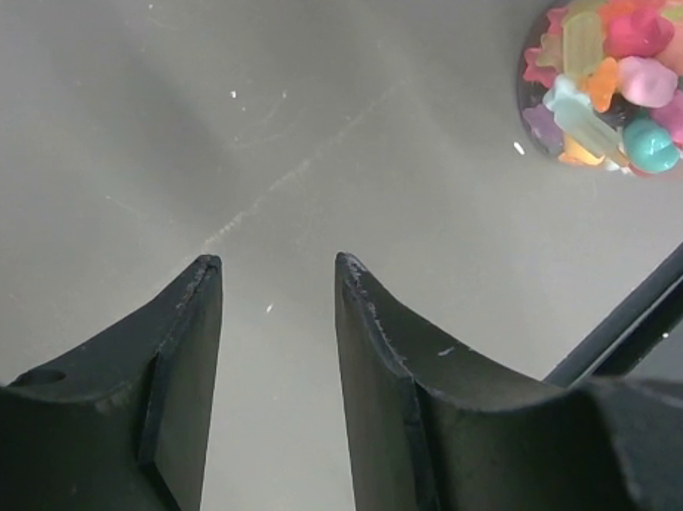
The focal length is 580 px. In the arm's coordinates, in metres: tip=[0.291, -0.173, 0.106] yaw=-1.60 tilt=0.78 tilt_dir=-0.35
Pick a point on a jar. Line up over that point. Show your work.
Jar: at (628, 68)
Where the gripper would land: (211, 211)
Error right in the image ≈ 0.154 m
Error up in the image ≈ 0.057 m
Image right, in the arm's axes = (cos(yaw), sin(yaw)) = (cos(-1.60), sin(-1.60)) = (-0.029, -1.000)
Image up, in the arm's axes = (-sin(yaw), cos(yaw)) = (1.000, -0.029)
Move = error right × image right + error up × image up = 0.154 × (-0.029, -1.000) + 0.057 × (1.000, -0.029) = (0.053, -0.156) m
Goal = tip + move = (0.291, -0.173) + (0.053, -0.156) = (0.344, -0.329) m
Length of the move = √(0.053² + (-0.156)²) = 0.165 m
Lined up before the move (within 0.02 m)? 0.165 ≥ 0.02, so no
